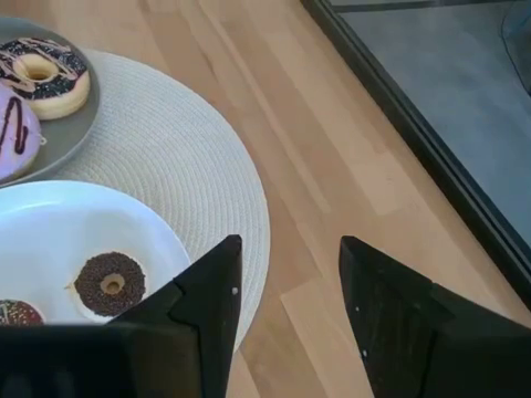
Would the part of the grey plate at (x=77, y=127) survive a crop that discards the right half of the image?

yes

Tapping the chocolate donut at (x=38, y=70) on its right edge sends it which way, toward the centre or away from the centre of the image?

away from the centre

